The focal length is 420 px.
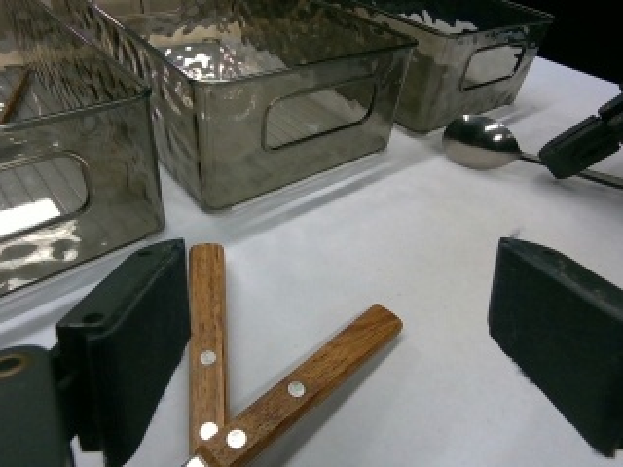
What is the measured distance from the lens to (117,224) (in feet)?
0.648

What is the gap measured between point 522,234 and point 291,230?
0.139 meters

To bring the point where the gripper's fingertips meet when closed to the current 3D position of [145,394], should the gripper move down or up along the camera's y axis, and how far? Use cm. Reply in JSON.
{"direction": "down", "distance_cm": 2.1}

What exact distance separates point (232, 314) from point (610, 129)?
0.846ft

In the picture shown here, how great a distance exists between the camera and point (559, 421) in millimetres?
166

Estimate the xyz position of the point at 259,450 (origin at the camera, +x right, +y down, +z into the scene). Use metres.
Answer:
(-0.016, 0.068, 0.132)

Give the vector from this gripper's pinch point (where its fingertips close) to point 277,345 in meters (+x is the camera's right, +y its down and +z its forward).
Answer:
(-0.023, 0.040, 0.065)

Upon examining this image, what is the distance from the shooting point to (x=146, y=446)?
0.143 metres

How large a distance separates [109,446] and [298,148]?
0.200 meters

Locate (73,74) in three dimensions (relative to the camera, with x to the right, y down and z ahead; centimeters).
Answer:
(-14.2, -9.5, 24.9)

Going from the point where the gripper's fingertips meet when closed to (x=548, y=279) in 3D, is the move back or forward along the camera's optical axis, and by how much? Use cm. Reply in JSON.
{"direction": "back", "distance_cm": 3.5}

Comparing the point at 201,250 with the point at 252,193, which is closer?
the point at 201,250

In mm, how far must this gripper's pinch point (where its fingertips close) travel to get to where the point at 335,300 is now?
91

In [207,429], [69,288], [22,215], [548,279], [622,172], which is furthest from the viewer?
[622,172]

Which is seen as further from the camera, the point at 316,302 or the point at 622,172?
the point at 622,172

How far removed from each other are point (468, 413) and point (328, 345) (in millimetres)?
61

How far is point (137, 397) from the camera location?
0.236 feet

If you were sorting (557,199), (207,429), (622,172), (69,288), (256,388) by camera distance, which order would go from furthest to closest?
1. (622,172)
2. (557,199)
3. (69,288)
4. (256,388)
5. (207,429)

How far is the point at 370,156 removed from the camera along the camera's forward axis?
30.3cm

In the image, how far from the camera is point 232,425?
133 mm

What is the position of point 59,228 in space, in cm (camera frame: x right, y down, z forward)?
(-10.7, -0.2, 17.7)

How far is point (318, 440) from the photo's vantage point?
0.151 m

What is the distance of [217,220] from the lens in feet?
0.766

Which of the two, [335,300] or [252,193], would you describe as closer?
[335,300]

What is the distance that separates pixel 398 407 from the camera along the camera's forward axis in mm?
163

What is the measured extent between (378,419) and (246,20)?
0.389 meters
